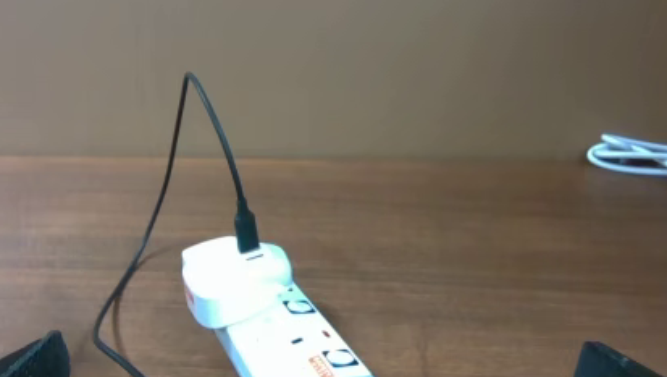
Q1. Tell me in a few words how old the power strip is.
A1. Can't tell from the photo.

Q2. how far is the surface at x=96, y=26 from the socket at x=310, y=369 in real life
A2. It's about 18.5 inches.

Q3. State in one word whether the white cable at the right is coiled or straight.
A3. Coiled

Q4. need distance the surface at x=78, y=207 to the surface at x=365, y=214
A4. Roughly 11.5 inches in a straight line.

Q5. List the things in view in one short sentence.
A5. A white power strip with a white adapter and a black cable plugged in, a coiled white cable, and the dark tips of a gripper are on or above a brown wooden surface.

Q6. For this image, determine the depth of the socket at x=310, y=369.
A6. Close to 12.2 inches.

